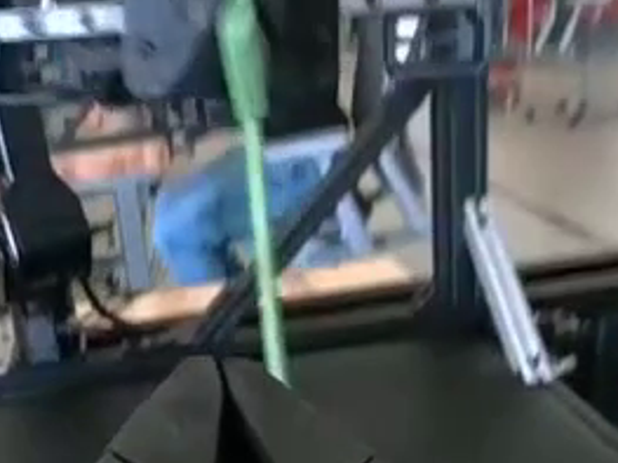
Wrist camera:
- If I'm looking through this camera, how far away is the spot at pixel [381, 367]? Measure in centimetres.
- 63 cm
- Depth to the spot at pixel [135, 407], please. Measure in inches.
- 23 in
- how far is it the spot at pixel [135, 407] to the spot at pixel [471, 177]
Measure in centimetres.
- 33 cm
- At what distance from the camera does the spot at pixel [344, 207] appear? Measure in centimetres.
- 64 cm
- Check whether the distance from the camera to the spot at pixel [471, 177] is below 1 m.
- yes
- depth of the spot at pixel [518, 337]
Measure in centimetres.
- 62 cm
